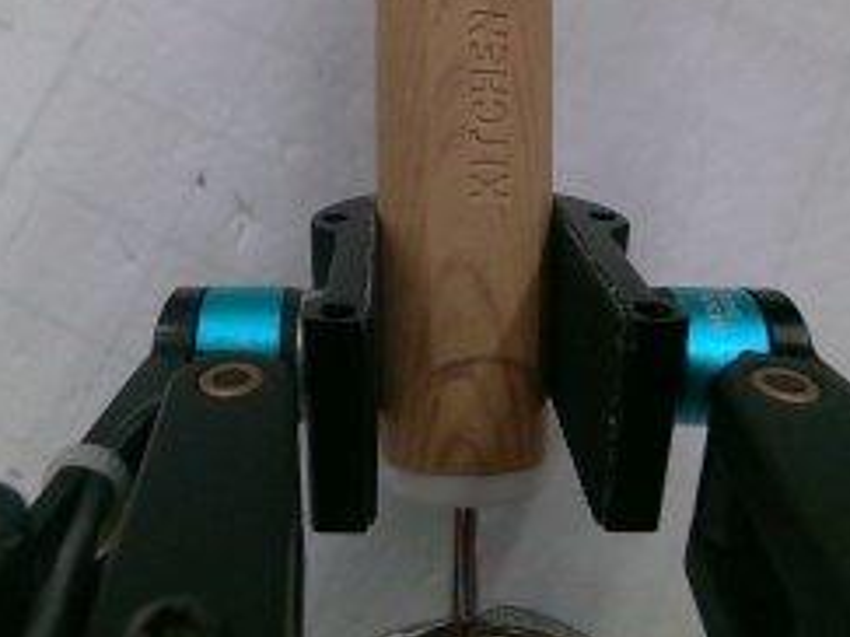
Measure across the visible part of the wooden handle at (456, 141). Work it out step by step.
Actual span ≈ 1.9 cm
Edges: (379, 141), (547, 141)
Span in pixels = 547 - 379 = 168 px
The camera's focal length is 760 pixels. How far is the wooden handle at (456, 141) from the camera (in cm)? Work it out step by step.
Distance = focal length · actual span / span in pixels = 760 · 1.9 / 168 = 8.6 cm
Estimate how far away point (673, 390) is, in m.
0.069
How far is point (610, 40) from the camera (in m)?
0.136
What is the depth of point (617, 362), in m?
0.068
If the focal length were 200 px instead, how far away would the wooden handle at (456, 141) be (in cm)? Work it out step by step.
Distance = focal length · actual span / span in pixels = 200 · 1.9 / 168 = 2.3 cm
